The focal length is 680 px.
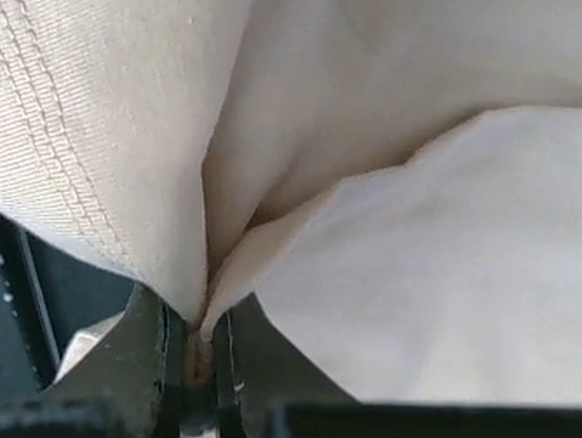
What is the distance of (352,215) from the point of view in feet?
0.64

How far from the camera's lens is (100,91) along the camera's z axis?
0.339 ft

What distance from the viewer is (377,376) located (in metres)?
0.23

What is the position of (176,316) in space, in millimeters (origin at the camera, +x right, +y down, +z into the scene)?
(-18, 15, 106)

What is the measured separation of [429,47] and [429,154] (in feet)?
0.10

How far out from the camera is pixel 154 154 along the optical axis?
111 millimetres

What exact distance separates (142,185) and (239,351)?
0.03m

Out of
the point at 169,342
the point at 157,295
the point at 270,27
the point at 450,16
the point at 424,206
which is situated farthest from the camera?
the point at 424,206

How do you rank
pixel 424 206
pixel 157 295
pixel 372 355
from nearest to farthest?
1. pixel 157 295
2. pixel 424 206
3. pixel 372 355

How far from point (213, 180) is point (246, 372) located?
0.07 m

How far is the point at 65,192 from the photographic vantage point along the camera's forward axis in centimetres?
10.5

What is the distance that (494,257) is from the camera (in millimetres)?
208

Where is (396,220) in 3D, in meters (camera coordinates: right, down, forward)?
(0.029, 0.000, 0.199)

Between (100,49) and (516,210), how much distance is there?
0.449 ft

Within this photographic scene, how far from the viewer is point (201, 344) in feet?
0.32

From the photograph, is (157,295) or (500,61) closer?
(157,295)

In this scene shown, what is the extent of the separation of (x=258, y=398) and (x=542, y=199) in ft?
0.47

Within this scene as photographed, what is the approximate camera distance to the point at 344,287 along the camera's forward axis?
0.21 meters

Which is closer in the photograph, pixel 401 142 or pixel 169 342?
pixel 169 342

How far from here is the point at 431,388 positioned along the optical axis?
228mm

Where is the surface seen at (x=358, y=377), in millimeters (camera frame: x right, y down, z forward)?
(21, 51, 225)

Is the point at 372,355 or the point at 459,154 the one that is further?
the point at 372,355

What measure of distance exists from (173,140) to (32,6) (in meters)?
0.03
